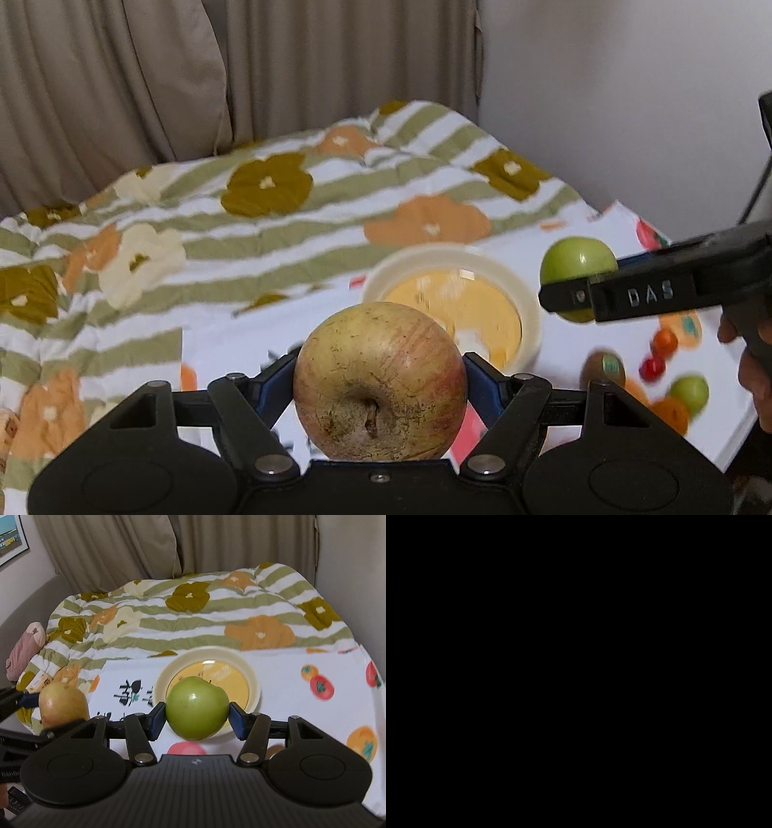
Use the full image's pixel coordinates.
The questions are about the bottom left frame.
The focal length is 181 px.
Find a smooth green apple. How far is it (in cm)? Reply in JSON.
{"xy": [197, 708], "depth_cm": 12.0}
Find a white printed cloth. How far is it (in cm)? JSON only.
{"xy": [277, 692], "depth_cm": 32.5}
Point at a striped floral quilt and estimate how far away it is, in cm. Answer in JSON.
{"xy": [193, 615], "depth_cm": 87.2}
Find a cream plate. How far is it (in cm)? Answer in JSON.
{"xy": [253, 680], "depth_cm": 32.4}
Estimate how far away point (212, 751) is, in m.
0.28
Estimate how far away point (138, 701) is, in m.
0.37
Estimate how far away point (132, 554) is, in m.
1.12
